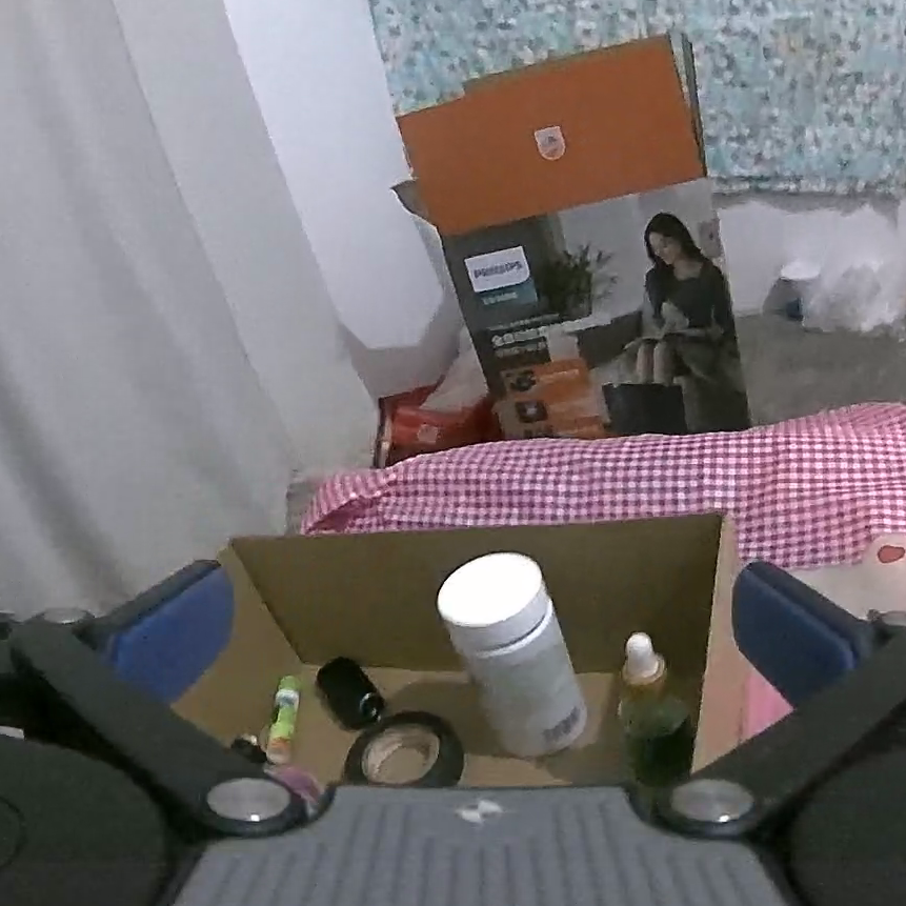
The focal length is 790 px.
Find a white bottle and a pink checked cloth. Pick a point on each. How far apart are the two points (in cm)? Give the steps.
White bottle: at (512, 653), depth ≈ 36.4 cm
Pink checked cloth: at (839, 480), depth ≈ 51.0 cm
Gap in the image plane ≈ 24.4 cm
Depth gap = 51.0 − 36.4 = 14.6 cm
Distance = √(gap in the image plane² + depth gap²) = √(24.4² + 14.6²) = 28.4 cm
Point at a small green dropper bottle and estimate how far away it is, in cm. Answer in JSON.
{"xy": [646, 706], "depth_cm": 33.5}
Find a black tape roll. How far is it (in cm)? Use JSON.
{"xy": [404, 753], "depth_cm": 42.1}
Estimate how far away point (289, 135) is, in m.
1.495
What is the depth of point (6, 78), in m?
1.148
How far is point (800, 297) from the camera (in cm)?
173.0
